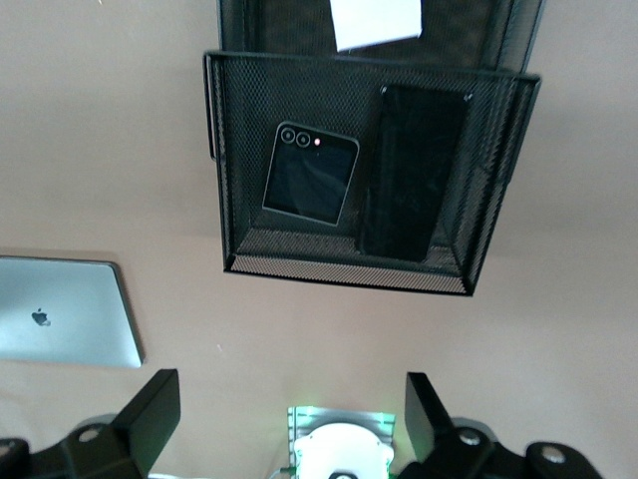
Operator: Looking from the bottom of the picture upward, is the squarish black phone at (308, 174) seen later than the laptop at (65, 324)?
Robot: yes
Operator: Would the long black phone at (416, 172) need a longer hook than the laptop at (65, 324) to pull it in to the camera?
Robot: no
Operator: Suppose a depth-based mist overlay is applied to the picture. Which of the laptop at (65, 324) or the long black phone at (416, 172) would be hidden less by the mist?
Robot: the long black phone
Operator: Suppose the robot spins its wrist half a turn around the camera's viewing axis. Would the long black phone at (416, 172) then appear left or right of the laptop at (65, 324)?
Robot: left
